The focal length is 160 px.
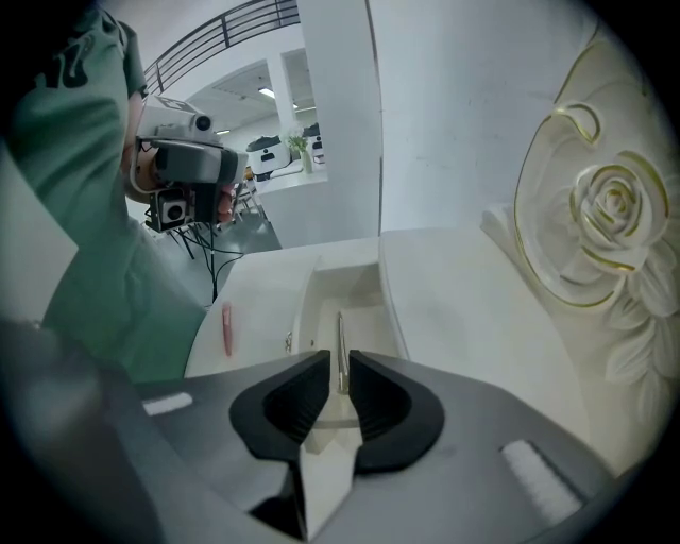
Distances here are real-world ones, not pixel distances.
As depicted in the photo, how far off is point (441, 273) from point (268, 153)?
214.8cm

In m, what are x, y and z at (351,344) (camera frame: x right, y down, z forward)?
(0.012, 0.090, 0.186)

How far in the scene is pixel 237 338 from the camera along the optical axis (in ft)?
0.678

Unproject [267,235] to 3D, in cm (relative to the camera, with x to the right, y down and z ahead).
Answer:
(-99.1, -47.8, 201.9)

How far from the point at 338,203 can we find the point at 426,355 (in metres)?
0.813

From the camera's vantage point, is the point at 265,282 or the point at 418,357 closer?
the point at 418,357

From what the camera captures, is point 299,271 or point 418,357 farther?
point 299,271

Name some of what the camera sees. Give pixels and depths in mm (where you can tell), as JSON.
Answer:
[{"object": "drawer", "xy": [310, 303]}, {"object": "stick", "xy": [342, 338], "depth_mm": 190}, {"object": "pink lipstick", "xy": [226, 327], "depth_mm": 213}]

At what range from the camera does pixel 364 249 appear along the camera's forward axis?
1.040 feet

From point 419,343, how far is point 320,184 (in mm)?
804

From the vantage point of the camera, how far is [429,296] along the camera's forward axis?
0.402ft

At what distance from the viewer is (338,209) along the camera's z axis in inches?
32.24

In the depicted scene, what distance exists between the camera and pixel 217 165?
0.264ft

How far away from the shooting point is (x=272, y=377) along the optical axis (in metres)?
0.067

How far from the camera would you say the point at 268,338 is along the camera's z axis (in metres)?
0.206

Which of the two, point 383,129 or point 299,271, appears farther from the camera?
point 383,129

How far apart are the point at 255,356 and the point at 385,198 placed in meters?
0.782

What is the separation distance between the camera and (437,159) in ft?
0.833
